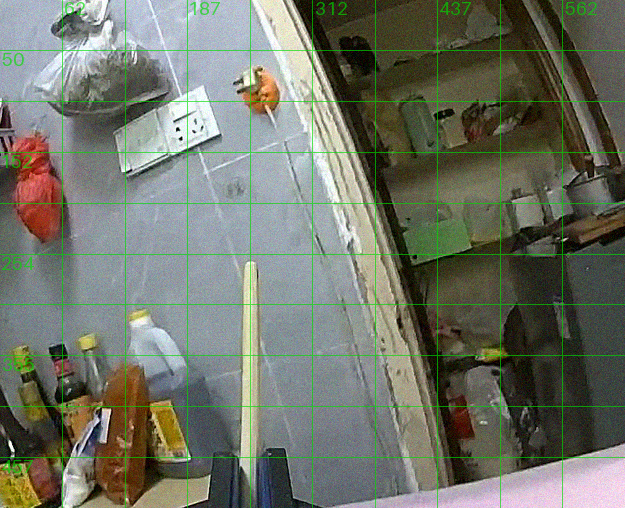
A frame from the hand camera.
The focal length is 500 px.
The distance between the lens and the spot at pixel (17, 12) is 81.0cm.
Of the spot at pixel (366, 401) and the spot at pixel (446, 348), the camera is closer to the spot at pixel (366, 401).
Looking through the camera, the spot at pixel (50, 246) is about 79.9cm away.
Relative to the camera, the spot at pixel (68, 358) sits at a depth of 75.7cm.
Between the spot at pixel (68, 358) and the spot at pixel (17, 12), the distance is 72.5cm.
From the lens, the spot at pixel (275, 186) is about 70.5cm away.
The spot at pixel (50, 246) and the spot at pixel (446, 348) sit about 147.9cm from each other.
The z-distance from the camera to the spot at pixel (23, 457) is 60.4cm.
